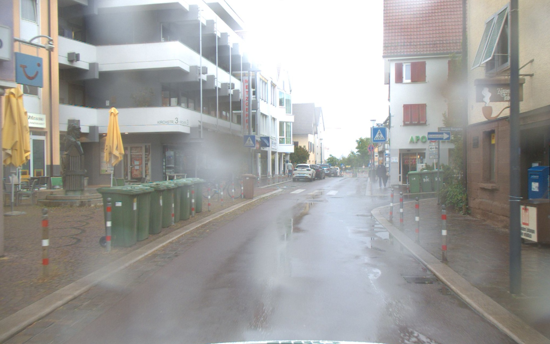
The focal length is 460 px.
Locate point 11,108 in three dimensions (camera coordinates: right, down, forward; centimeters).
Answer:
(-1278, -275, 2204)

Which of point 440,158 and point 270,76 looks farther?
point 270,76

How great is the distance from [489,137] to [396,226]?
3586 millimetres

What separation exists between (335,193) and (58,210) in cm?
1558

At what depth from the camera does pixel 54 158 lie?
948 inches

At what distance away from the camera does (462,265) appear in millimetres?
7260

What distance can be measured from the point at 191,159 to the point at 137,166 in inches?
241

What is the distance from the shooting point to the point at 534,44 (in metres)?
10.1

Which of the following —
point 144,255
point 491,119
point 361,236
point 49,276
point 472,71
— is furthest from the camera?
point 472,71

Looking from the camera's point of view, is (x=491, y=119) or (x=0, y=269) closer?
(x=0, y=269)

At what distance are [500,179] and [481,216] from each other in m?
1.54

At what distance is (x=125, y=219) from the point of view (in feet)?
27.9

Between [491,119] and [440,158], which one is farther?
[440,158]

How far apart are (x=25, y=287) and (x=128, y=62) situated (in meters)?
23.1

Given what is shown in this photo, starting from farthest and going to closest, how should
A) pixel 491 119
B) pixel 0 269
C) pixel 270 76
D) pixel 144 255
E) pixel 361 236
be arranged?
pixel 270 76 → pixel 491 119 → pixel 361 236 → pixel 144 255 → pixel 0 269

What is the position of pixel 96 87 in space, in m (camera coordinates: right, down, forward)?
(-11.43, -4.88, 28.96)

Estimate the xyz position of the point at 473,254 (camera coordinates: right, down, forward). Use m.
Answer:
(3.37, 1.42, 8.03)

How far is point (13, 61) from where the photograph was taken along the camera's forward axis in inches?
287

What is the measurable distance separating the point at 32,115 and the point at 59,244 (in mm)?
16576

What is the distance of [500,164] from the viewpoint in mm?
11836

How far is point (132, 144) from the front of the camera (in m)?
28.6

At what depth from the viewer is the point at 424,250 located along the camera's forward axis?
8.51 metres

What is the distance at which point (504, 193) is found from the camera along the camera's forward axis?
38.1 ft
